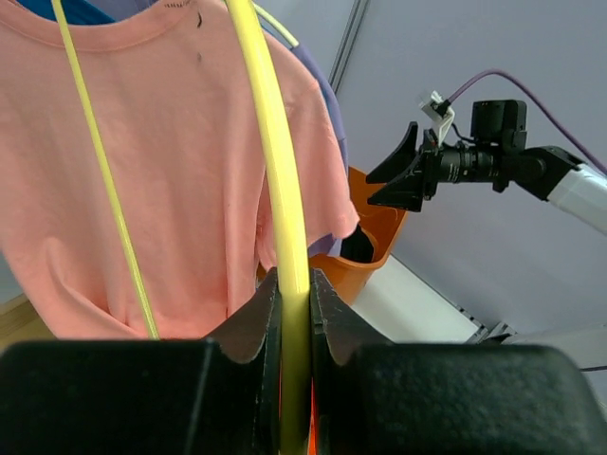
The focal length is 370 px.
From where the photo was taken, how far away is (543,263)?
2.682ft

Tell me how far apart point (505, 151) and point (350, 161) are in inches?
25.22

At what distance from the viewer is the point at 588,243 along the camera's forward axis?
0.752m

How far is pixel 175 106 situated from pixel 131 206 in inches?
5.01

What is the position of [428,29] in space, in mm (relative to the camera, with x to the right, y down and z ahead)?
(296, -483, 879)

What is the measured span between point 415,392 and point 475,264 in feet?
3.246

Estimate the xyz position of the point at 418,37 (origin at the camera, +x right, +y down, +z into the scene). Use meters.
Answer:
(0.279, -0.475, 0.900)

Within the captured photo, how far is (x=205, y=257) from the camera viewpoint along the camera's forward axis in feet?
1.617

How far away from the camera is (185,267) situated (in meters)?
0.498

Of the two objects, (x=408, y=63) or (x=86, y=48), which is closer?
(x=86, y=48)

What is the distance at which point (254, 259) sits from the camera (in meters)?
0.498

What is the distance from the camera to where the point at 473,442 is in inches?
1.16

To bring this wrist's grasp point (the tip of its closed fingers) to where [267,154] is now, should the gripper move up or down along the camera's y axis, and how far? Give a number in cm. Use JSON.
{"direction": "up", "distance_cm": 4.4}

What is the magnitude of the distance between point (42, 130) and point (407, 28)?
33.56 inches

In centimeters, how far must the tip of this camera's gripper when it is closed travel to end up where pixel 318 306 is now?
4.7

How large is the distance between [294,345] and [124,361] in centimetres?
8.0

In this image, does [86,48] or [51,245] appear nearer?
[86,48]

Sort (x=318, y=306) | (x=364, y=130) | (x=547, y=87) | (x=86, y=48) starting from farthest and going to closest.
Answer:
(x=364, y=130) > (x=547, y=87) > (x=86, y=48) > (x=318, y=306)

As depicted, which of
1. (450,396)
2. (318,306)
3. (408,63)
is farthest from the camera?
(408,63)

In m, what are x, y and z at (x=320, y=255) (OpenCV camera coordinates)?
(0.025, 0.041, 0.622)

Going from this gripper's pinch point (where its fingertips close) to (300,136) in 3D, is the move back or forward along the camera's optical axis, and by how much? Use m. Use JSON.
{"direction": "forward", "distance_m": 0.275}

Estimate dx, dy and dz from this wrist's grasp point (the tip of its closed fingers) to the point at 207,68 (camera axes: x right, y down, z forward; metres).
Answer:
(-0.096, -0.183, 0.221)

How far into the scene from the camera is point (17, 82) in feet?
1.167

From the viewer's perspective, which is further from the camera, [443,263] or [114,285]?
[443,263]

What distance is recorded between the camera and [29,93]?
14.25 inches

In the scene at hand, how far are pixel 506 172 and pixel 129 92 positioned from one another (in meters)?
0.482

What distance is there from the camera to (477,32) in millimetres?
805
